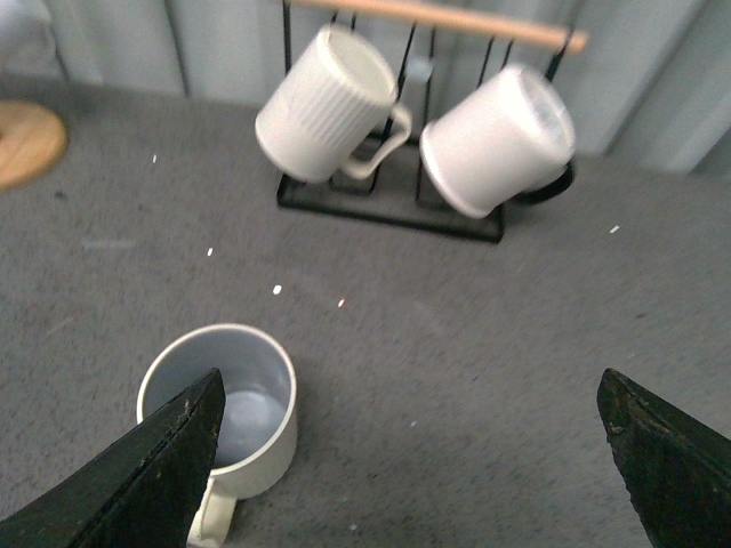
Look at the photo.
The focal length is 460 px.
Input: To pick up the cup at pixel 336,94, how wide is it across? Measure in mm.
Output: 104 millimetres
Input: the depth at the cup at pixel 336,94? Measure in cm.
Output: 32.8 centimetres
